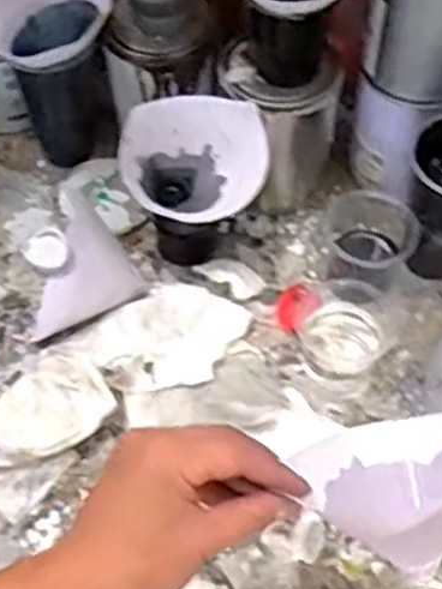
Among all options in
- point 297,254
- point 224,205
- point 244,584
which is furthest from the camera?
point 297,254

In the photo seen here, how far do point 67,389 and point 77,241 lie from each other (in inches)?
6.60

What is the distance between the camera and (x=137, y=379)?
66.4cm

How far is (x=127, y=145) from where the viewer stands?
0.674 m

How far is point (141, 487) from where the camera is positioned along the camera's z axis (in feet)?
1.272

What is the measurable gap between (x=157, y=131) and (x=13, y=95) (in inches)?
7.37

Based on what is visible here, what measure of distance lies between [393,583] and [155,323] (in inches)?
10.91

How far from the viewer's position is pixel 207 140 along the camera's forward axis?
0.708m

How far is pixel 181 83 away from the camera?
0.739 meters

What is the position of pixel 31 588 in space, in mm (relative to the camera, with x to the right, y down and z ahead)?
(-87, 136, 374)

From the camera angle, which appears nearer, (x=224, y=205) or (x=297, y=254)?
(x=224, y=205)

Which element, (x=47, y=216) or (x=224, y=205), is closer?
(x=224, y=205)

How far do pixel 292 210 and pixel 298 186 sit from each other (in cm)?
2.6

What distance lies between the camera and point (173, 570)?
15.16 inches

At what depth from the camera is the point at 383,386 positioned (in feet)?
2.275

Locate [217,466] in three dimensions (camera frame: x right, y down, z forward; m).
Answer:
(-0.002, 0.084, 0.401)

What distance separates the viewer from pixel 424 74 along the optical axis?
2.244 ft

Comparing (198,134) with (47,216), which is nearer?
(198,134)

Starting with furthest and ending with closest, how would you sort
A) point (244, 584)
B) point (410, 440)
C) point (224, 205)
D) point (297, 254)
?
point (297, 254), point (224, 205), point (244, 584), point (410, 440)

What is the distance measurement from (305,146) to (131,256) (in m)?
0.183

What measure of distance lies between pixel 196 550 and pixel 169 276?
1.235 ft

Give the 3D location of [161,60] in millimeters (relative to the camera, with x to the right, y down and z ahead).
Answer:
(-51, -201, 726)

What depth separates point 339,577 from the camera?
604mm
